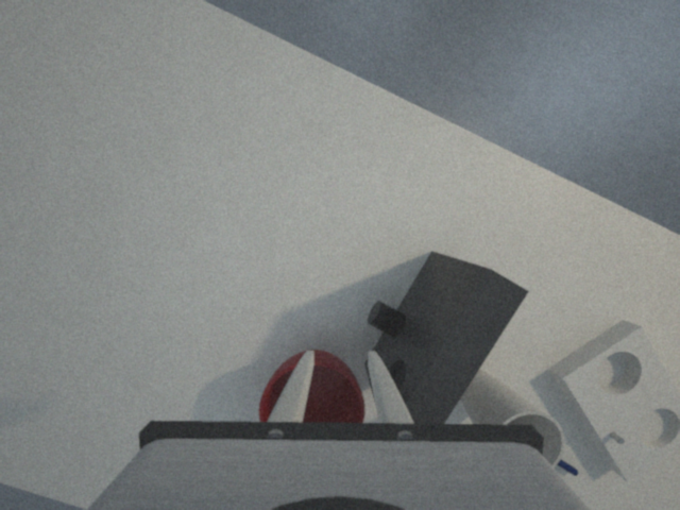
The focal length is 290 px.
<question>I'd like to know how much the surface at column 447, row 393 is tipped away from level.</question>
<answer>0 degrees</answer>
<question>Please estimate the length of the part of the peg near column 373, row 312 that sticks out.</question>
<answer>1.2 in</answer>
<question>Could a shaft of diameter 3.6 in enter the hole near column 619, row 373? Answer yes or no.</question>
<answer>No</answer>
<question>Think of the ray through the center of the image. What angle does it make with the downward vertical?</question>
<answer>8 degrees</answer>
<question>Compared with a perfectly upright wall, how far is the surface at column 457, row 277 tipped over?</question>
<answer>0 degrees</answer>
